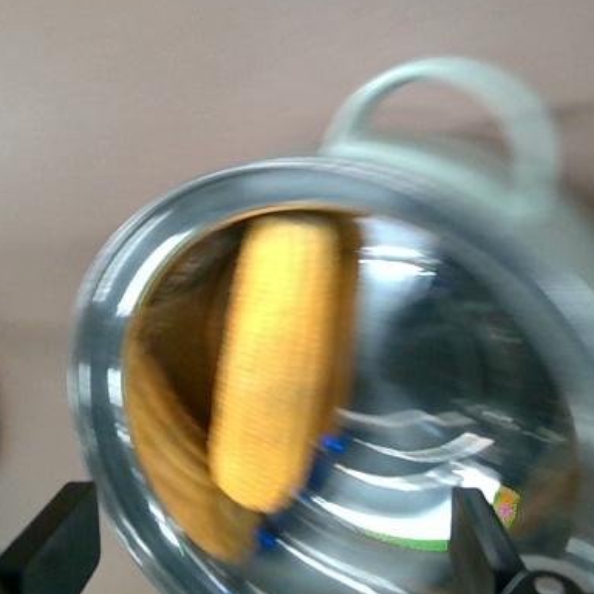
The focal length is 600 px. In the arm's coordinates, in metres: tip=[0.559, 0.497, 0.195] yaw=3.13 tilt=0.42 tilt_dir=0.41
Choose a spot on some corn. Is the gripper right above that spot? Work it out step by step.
Corn: at (282, 368)
Spot straight below the gripper: (408, 322)
Error right in the picture ~ -0.036 m
Error up in the picture ~ 0.000 m
Picture right, in the arm's axes = (cos(yaw), sin(yaw)) = (cos(3.13), sin(3.13)) = (-1.000, 0.012)
Picture up, in the arm's axes = (-sin(yaw), cos(yaw)) = (-0.012, -1.000)
Move = error right * picture right + error up * picture up = -0.036 * (-1.000, 0.012) + 0.000 * (-0.012, -1.000) = (0.036, 0.000) m
New position = tip + move = (0.559, 0.497) + (0.036, 0.000) = (0.595, 0.497) m
Length of the move = sqrt(0.036**2 + 0.000**2) = 0.036 m
Lined up (within 0.02 m)? 0.036 >= 0.02, so no
